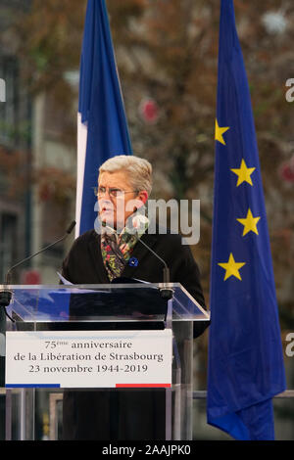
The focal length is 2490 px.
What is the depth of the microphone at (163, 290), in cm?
861.9
